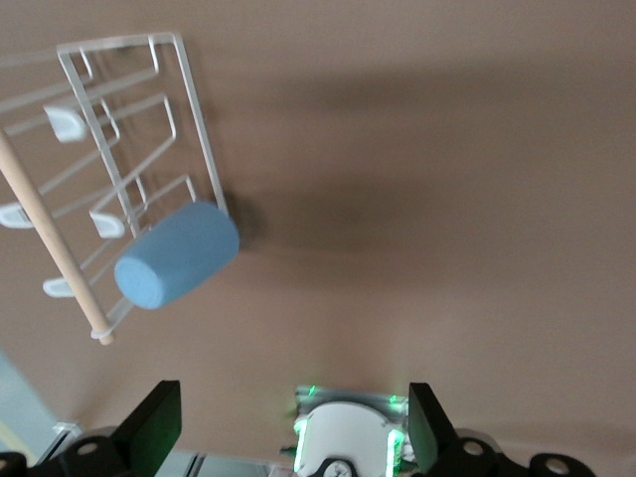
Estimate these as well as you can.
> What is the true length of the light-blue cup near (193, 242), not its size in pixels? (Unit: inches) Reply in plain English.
Best guess, 5.0 inches.
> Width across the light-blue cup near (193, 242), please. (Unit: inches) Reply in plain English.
About 2.7 inches.
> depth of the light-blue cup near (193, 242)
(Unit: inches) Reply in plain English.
Looks like 14.5 inches.
